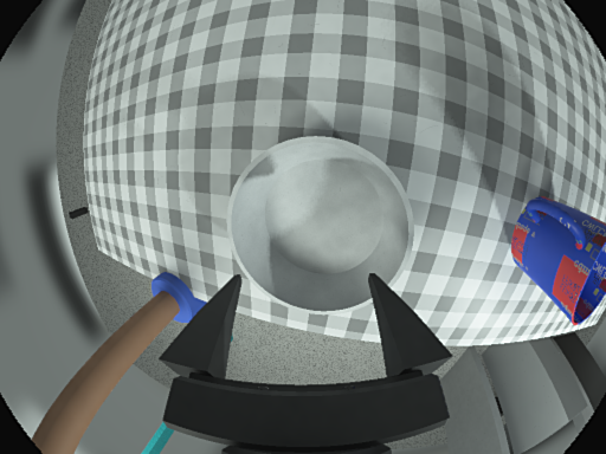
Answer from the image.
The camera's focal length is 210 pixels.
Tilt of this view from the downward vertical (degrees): 23
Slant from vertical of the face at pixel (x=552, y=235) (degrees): 0
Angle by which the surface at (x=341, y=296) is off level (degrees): 76
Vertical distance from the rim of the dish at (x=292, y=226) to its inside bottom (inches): 1.7
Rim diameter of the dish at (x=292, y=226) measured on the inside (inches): 5.4
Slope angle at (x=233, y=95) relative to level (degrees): 0
